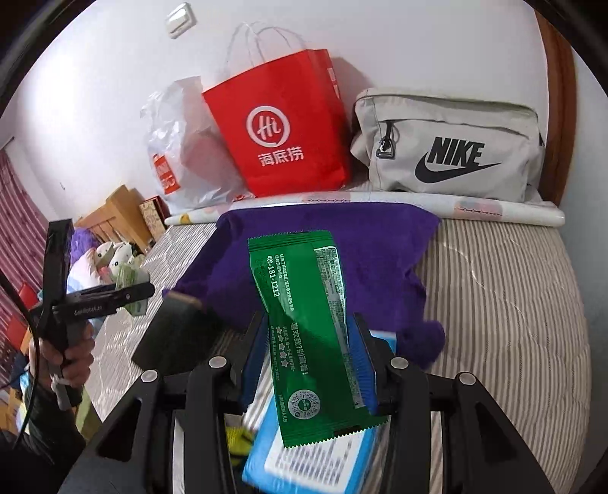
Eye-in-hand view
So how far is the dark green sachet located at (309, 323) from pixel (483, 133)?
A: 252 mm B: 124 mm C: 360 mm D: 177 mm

C

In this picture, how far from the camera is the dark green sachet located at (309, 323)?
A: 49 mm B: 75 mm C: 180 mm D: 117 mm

D

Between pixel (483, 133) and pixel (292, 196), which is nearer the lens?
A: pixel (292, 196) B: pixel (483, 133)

B

